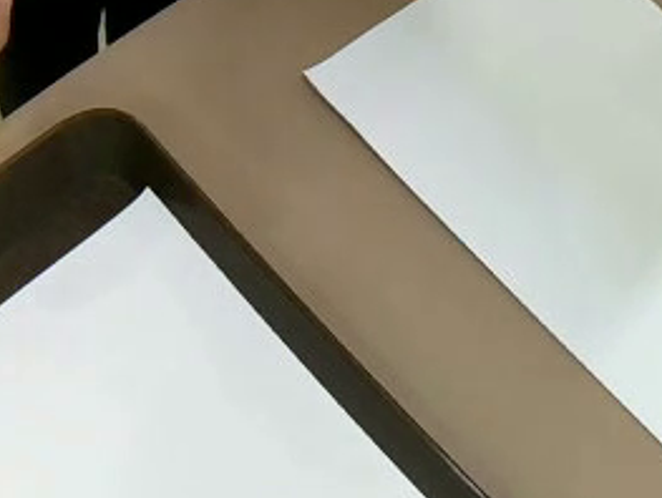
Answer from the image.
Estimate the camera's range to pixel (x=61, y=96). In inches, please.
about 18.3 inches
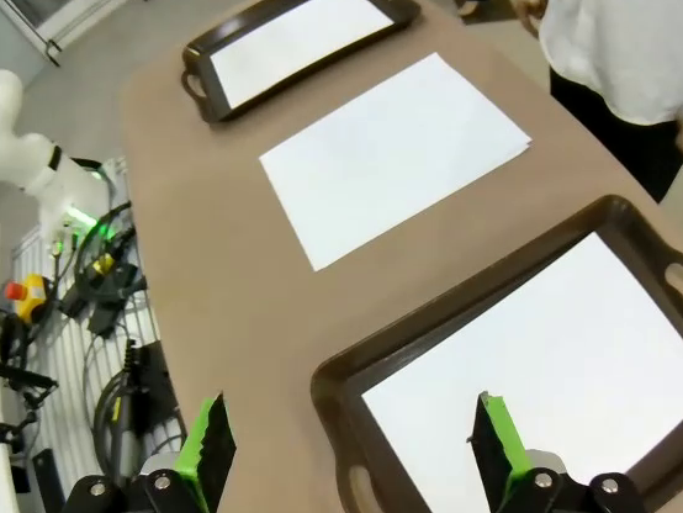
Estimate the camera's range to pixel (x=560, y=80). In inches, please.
about 29.8 inches
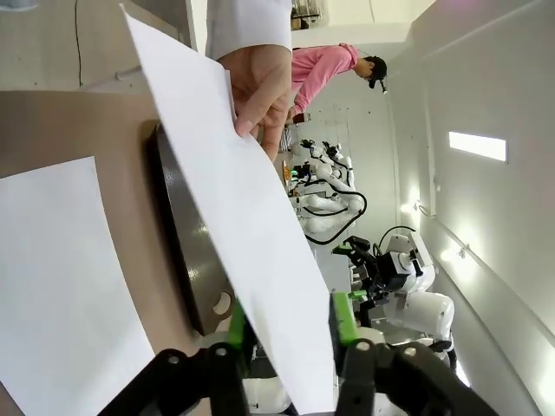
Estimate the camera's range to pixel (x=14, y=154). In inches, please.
about 7.9 inches
